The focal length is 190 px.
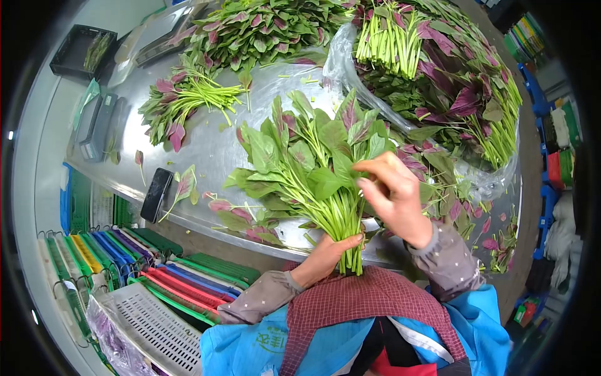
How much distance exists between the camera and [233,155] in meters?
0.47

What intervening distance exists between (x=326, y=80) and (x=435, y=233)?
1.423ft

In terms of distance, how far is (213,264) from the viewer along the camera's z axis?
112.2 cm

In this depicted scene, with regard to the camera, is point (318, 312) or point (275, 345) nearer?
point (275, 345)

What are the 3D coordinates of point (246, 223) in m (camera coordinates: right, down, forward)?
(-0.117, 0.076, 0.457)

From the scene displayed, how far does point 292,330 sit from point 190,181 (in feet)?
1.49

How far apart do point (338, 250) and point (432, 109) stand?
362mm

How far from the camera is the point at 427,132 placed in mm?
350

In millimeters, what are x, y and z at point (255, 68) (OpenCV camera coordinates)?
(-116, -369, 478)

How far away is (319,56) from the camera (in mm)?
455

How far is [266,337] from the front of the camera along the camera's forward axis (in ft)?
0.63

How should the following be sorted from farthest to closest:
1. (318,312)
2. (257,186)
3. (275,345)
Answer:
(257,186), (318,312), (275,345)

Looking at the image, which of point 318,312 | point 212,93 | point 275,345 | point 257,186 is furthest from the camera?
point 212,93

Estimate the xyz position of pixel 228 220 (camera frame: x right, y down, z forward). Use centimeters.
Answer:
(-16.8, 7.1, 46.5)

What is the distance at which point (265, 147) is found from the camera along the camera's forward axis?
28.0cm

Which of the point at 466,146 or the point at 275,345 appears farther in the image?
the point at 466,146

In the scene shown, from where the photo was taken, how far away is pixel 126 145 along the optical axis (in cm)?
67.7

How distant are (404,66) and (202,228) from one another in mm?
572

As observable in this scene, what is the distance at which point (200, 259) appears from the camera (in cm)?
113.5

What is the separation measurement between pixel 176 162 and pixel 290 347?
0.55 metres

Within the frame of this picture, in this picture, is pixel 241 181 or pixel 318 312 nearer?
pixel 318 312

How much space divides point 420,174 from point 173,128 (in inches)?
26.97

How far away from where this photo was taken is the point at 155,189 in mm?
471
